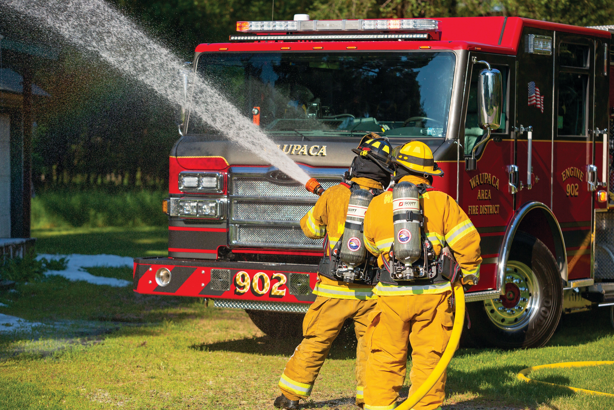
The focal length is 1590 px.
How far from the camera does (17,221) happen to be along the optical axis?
25.3 m

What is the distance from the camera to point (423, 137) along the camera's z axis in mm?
12359

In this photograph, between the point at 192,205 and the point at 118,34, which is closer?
the point at 192,205

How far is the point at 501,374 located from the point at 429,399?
12.3ft

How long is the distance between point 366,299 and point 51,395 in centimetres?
242

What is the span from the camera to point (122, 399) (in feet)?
35.4

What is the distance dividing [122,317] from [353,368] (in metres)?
5.14

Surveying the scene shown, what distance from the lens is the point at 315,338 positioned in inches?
392

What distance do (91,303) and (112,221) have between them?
24021mm

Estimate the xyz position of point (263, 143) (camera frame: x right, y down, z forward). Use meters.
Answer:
(-0.36, -0.50, 12.98)

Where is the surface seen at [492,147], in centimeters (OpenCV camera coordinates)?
(151, -47, 1291)

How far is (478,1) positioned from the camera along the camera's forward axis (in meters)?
28.1

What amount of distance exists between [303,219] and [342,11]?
19481mm

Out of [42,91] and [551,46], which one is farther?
[42,91]

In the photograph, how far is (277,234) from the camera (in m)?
12.9

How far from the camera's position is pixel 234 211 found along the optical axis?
13.0 metres

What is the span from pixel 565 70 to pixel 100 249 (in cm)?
1867

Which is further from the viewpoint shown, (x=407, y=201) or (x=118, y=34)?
(x=118, y=34)

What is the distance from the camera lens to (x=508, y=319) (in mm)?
14062

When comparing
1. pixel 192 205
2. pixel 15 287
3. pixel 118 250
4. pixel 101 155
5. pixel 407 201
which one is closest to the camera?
pixel 407 201

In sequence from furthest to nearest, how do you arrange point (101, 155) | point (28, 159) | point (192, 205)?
point (101, 155), point (28, 159), point (192, 205)

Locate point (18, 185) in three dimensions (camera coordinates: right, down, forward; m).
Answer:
(-4.65, -0.32, 25.62)

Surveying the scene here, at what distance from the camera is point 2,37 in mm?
22422
